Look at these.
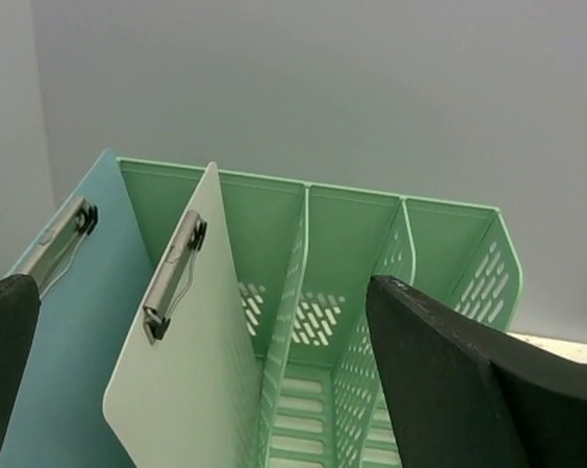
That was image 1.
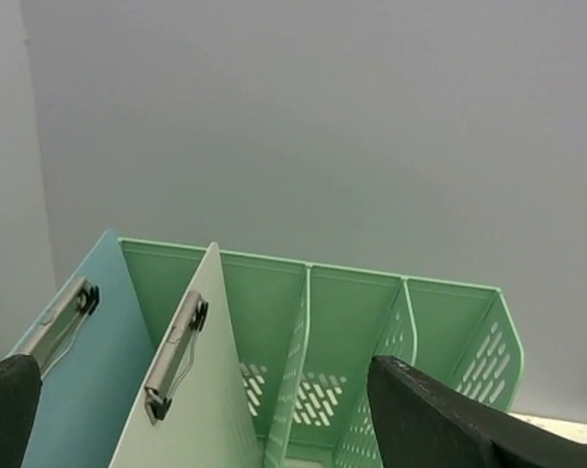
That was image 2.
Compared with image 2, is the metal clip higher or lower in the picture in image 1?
Higher
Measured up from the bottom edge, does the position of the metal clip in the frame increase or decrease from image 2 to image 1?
Increase
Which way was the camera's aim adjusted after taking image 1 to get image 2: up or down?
Up
